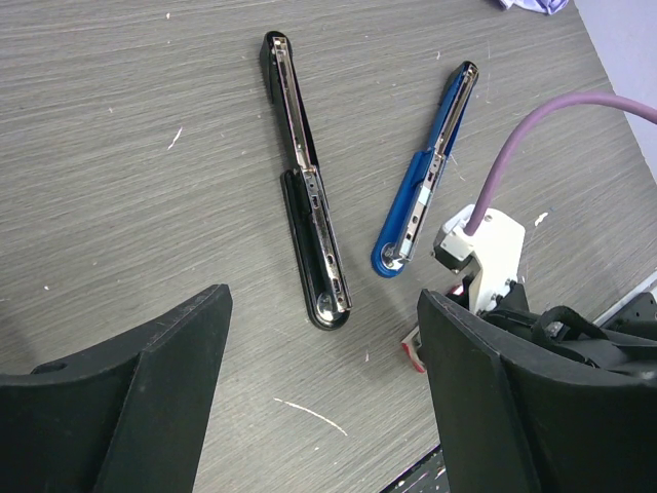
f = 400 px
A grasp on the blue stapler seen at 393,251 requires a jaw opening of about 4 cm.
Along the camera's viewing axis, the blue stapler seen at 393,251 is 41 cm out.
